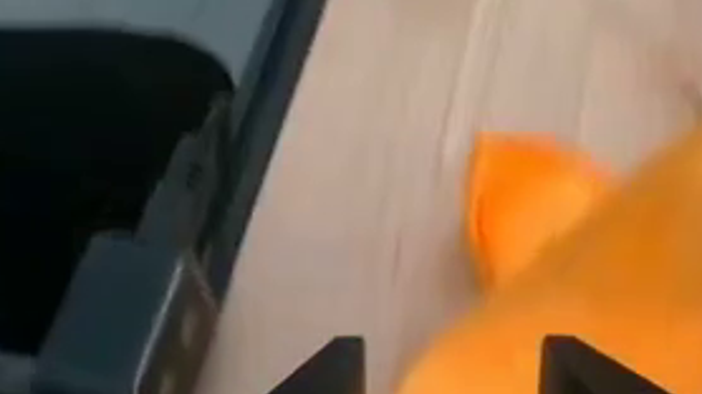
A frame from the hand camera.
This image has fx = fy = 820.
From the look of it, point [635, 246] is 0.25m from the camera.
From the look of it, point [190, 299] is 0.22m from the camera.
From the look of it, point [503, 173] is 0.27m from the camera.
From the look of it, point [390, 223] is 0.27m from the camera.
From the look of it, point [670, 36] is 0.32m from the camera.
